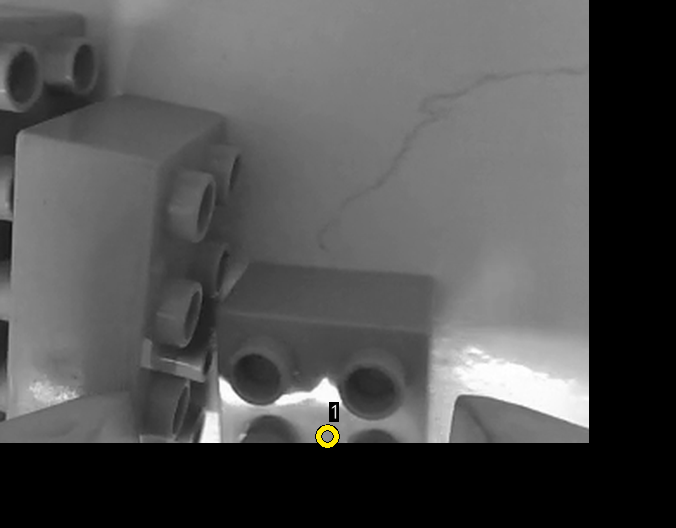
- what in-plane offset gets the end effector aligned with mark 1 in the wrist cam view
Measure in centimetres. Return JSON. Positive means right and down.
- {"right_cm": 0.5, "down_cm": 0.7}
